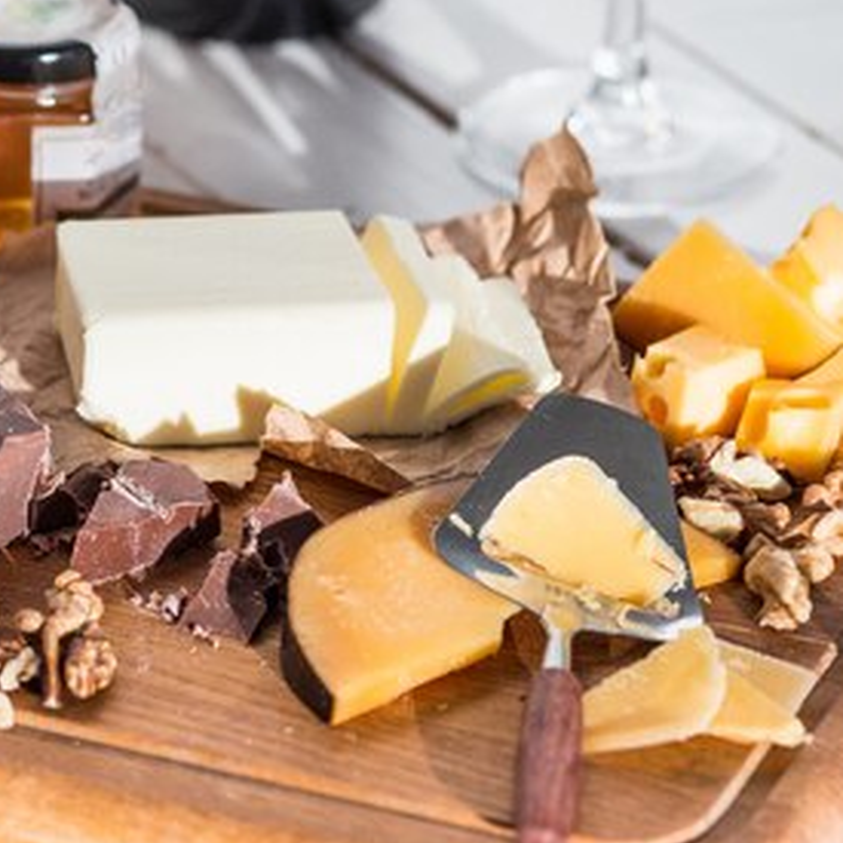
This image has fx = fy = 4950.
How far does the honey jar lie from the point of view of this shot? Maybe 1.40 m.
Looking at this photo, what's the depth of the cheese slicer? 1.23 m from the camera.
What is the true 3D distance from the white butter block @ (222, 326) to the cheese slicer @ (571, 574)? My estimate is 0.13 m.
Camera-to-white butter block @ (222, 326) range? 1.30 m or so.
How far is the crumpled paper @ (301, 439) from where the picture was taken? About 1.29 m from the camera.
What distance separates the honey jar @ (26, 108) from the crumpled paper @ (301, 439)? Estimated: 0.15 m.
